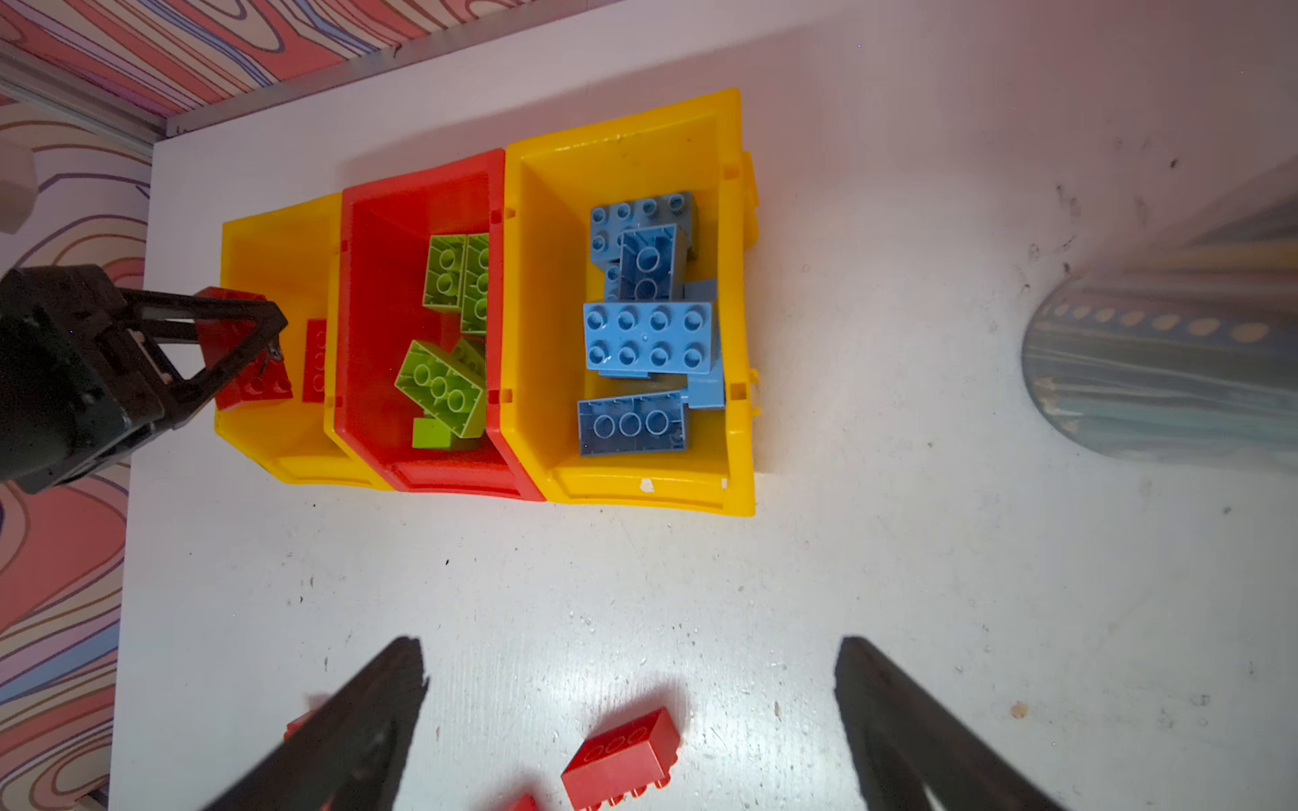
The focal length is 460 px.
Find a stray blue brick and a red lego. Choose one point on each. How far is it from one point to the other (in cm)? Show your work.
Stray blue brick: pixel (637, 424), depth ≈ 26.6 cm
Red lego: pixel (624, 758), depth ≈ 24.9 cm
Offset across the image ≈ 17.1 cm
Depth offset = 26.6 - 24.9 = 1.7 cm
Distance = sqrt(offset across the image^2 + depth offset^2) = sqrt(17.1^2 + 1.7^2) = 17.2 cm
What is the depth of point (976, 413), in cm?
22.3
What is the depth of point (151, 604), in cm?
48.1
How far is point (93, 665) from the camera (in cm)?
53.0
